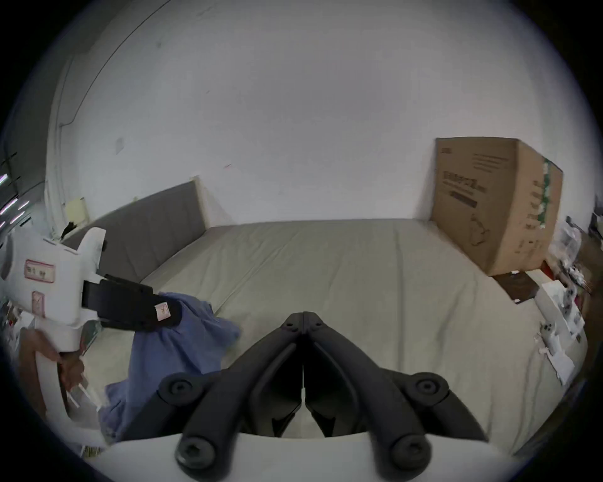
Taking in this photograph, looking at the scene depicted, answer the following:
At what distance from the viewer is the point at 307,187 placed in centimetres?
98.7

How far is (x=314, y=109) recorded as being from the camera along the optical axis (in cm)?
77.8

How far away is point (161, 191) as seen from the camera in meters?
0.770

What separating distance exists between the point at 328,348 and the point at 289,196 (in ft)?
3.312

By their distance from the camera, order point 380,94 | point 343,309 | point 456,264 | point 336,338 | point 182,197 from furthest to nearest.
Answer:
point 182,197 → point 380,94 → point 456,264 → point 343,309 → point 336,338

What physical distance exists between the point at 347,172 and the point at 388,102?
0.471 meters

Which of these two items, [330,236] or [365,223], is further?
[365,223]

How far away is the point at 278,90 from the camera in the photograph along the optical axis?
748mm

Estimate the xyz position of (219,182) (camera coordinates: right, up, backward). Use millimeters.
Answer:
(-537, 384, -1052)

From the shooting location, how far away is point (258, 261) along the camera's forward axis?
0.688 m

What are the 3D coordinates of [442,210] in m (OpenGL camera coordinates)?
(0.772, 0.170, -0.767)

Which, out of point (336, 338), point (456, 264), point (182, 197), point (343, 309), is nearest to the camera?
point (336, 338)

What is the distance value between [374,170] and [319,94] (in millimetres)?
513

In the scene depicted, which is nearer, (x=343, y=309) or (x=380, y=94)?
(x=343, y=309)

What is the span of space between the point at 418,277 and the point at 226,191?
1.131 meters

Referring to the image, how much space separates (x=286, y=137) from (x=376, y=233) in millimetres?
699

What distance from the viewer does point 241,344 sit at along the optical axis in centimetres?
35.6

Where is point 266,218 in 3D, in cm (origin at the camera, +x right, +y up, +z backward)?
(-22.1, 14.2, -111.2)

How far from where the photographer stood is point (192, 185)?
0.998 meters

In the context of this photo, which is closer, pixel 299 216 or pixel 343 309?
pixel 343 309

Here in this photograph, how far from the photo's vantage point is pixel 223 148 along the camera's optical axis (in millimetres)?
947

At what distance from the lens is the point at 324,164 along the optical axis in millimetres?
914

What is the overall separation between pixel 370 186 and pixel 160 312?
1.022 meters
